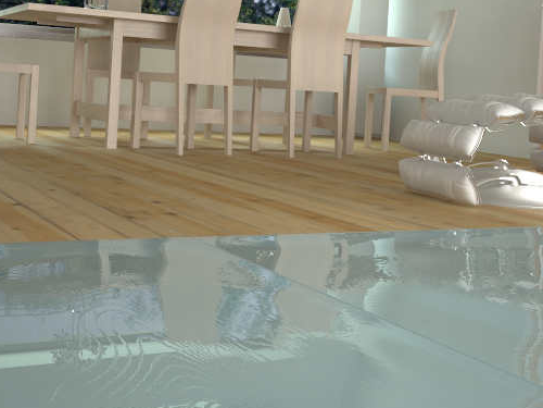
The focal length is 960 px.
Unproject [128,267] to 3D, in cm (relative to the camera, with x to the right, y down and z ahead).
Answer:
(-30, 13, 212)

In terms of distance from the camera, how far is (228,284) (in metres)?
1.99

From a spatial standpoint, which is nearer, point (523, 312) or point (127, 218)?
point (523, 312)

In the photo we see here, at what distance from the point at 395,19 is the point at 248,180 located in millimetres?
4470

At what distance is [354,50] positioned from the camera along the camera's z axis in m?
5.97

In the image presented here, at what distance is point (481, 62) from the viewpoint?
7.14 m

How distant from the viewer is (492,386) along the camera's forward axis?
1.37 m

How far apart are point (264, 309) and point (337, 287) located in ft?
0.87

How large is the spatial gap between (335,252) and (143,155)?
2.88 metres

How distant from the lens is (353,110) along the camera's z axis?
6.02 meters

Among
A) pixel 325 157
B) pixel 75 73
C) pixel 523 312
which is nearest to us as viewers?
pixel 523 312

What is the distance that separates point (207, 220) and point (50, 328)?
51.2 inches

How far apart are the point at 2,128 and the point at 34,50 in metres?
0.79

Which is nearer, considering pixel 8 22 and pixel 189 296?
pixel 189 296

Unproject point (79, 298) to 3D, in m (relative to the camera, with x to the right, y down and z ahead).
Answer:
(-0.34, 0.17, 1.81)

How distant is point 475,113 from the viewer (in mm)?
3622

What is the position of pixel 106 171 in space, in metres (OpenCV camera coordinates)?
(-0.69, -0.14, 4.18)

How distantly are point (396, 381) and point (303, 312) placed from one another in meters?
0.41

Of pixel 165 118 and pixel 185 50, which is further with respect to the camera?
pixel 165 118

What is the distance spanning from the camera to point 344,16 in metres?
5.58

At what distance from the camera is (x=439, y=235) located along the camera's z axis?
2794 mm

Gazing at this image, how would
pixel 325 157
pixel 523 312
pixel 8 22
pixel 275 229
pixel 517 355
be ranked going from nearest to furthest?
1. pixel 517 355
2. pixel 523 312
3. pixel 275 229
4. pixel 325 157
5. pixel 8 22

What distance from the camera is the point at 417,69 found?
7.90 metres
